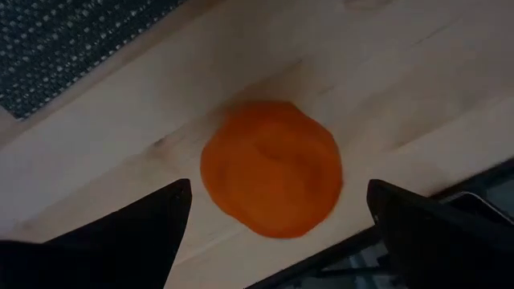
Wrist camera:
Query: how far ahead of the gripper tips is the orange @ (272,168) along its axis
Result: Roughly 0.2 in
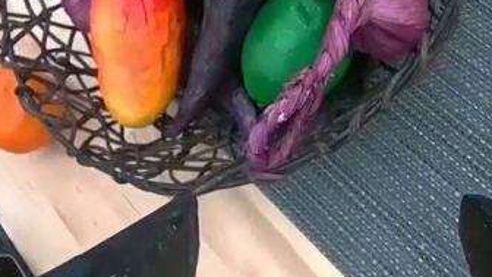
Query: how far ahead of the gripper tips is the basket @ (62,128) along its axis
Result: Roughly 7.1 in
